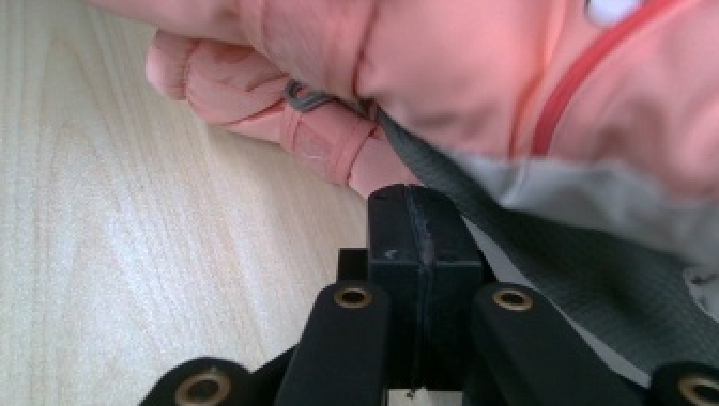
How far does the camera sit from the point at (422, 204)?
Looks like 8.3 centimeters.
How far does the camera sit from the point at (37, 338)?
Looks like 11.8 centimeters.
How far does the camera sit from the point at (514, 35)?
Looks like 6.4 centimeters.
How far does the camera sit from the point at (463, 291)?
Looks like 6.7 centimeters.
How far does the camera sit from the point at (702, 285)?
Looks like 7.8 centimeters.
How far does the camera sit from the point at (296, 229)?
Looks like 12.8 centimeters.
